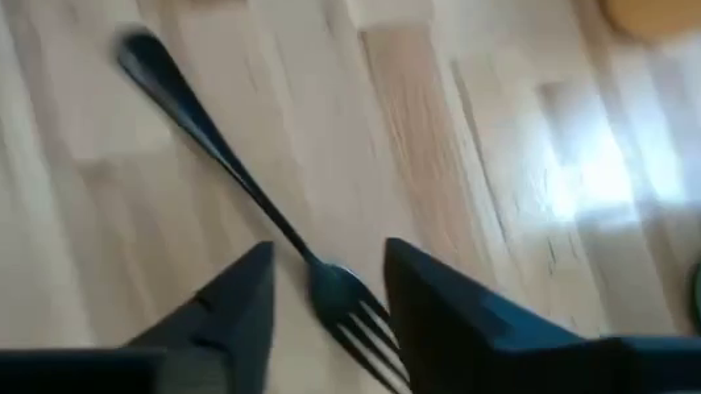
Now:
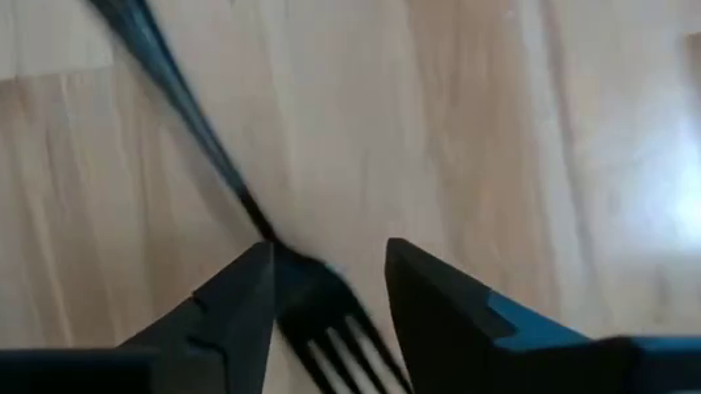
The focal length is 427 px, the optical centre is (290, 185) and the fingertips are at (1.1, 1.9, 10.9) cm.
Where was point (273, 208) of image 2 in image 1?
[303, 231]
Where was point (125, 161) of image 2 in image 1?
[192, 212]
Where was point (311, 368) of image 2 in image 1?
[344, 344]
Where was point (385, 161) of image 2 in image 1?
[371, 188]
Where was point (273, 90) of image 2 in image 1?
[290, 148]
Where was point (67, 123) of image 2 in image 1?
[145, 189]
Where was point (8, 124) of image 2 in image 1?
[97, 193]
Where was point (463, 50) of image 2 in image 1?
[409, 107]
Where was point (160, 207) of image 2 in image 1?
[221, 242]
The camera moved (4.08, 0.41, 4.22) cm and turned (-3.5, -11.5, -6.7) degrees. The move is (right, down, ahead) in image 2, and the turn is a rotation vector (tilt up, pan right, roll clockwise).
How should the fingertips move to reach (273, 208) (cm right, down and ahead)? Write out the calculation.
Match in image 1: (303, 231)
Lens distortion: small
With the camera's turn undone = (303, 231) rotated by (3.5, 11.5, 6.7) degrees = (386, 212)
Disparity in x = 386 - 273 = 113 px
Pixels from centre = 386 - 290 = 96 px
Depth = (focal length · move right - pixels from centre · move ahead) / disparity = (427 · 4.08 - 96 · 4.22) / 113 = (1742.16 - 405.12) / 113 = 1337.04 / 113 = 11.8 cm
Right of the camera = (x - centre x) · depth / focal length = (273 - 290) · 11.8 / 427 = -0.5 cm
Down from the camera = (y - centre y) · depth / focal length = (208 - 185) · 11.8 / 427 = 0.6 cm
From the fingertips = (right, down, depth) - fingertips = (-0.5, 0.6, 11.8) - (1.1, 1.9, 10.9) = (-1.6, -1.3, 0.9) cm
Would the fingertips close on that exact spot? maybe
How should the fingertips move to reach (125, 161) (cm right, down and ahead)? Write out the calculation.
Match in image 1: (192, 212)
Lens distortion: small
With the camera's turn undone = (192, 212) rotated by (3.5, 11.5, 6.7) degrees = (278, 179)
Disparity in x = 278 - 125 = 153 px
Pixels from centre = 278 - 290 = -12 px
Depth = (focal length · move right - pixels from centre · move ahead) / disparity = (427 · 4.08 - (-12) · 4.22) / 153 = (1742.16 - (-50.64)) / 153 = 1792.8 / 153 = 11.7 cm
Right of the camera = (x - centre x) · depth / focal length = (125 - 290) · 11.7 / 427 = -4.5 cm
Down from the camera = (y - centre y) · depth / focal length = (161 - 185) · 11.7 / 427 = -0.7 cm
From the fingertips = (right, down, depth) - fingertips = (-4.5, -0.7, 11.7) - (1.1, 1.9, 10.9) = (-5.6, -2.6, 0.8) cm
Would the fingertips close on that exact spot? no
